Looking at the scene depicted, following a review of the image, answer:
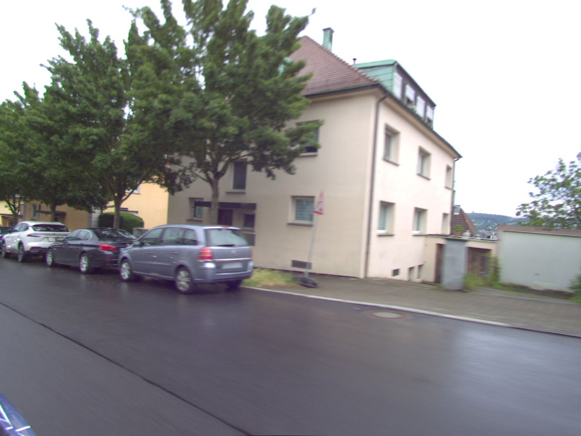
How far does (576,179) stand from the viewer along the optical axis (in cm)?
2956

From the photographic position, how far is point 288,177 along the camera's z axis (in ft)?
48.4

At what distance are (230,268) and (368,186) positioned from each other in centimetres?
652

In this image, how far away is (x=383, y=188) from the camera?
14.1 m

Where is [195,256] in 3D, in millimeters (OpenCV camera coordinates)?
(-2111, 831, 8053)

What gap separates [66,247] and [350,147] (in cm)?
1049

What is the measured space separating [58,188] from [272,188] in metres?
14.2

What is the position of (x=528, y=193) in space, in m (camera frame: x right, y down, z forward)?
(21.45, -2.18, 33.24)

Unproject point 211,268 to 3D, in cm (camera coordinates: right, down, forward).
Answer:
(-174, 109, 793)

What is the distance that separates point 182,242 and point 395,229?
9831mm

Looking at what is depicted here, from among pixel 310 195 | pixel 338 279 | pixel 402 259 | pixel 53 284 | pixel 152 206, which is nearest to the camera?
pixel 53 284

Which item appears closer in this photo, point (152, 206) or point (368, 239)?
point (368, 239)

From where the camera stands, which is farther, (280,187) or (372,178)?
(280,187)

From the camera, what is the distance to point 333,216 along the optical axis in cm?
1351

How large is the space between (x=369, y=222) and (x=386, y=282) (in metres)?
2.15

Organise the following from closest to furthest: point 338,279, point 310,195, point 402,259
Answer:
1. point 338,279
2. point 310,195
3. point 402,259

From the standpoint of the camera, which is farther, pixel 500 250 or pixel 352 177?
pixel 500 250

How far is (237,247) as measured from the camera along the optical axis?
8.56 metres

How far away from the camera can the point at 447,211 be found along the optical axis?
75.5 feet

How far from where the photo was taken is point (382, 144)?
13.8 meters

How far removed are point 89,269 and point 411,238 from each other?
1354 cm

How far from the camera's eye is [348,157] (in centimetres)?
1324

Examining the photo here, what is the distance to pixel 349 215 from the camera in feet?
43.0
